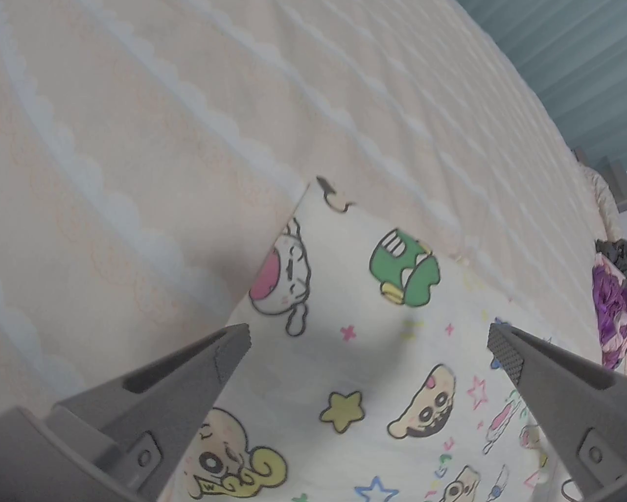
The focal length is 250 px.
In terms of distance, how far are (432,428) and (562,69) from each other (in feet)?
5.38

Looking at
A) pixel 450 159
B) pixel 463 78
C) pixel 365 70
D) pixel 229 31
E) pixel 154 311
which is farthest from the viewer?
pixel 463 78

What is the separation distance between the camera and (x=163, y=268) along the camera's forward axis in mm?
119

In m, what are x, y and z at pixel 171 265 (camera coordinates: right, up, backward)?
(-0.069, -0.008, -0.121)

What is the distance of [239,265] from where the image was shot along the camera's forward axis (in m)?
0.13

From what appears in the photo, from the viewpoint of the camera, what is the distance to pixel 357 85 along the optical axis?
201 mm

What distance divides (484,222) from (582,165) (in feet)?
4.84

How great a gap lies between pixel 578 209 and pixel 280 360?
0.94m

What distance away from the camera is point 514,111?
425 mm

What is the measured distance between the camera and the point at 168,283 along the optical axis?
0.388 feet

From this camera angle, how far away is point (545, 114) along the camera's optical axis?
2.179ft

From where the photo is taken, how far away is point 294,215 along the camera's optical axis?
0.497 feet

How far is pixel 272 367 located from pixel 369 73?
26.3cm

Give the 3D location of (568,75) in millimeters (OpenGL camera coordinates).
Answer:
(1288, 870, -673)

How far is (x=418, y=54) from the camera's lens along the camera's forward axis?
276 mm

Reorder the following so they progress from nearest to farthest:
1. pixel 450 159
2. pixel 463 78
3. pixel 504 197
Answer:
pixel 450 159 → pixel 504 197 → pixel 463 78

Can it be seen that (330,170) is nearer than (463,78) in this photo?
Yes

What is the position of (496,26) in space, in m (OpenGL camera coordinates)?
(0.851, 1.085, -0.719)

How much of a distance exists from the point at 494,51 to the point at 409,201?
35.69 inches

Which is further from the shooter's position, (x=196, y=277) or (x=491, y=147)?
(x=491, y=147)

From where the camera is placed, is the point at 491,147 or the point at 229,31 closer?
the point at 229,31

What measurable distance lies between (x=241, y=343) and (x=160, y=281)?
0.05 m

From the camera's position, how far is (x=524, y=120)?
0.45m
